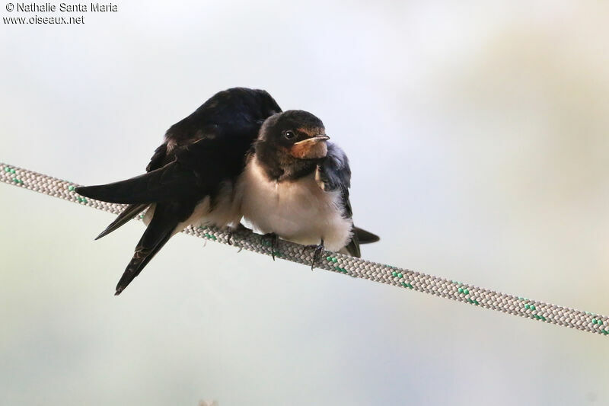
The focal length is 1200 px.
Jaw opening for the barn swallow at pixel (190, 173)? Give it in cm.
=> 5.8 cm
